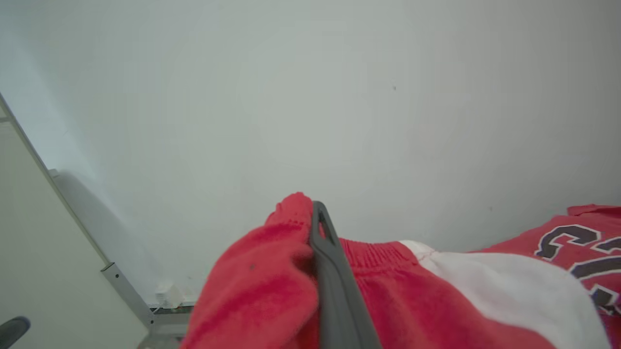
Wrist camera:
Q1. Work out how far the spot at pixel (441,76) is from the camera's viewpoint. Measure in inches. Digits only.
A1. 18.4

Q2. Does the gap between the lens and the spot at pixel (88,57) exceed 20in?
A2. Yes

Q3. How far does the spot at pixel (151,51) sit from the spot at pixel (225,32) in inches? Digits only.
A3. 8.5

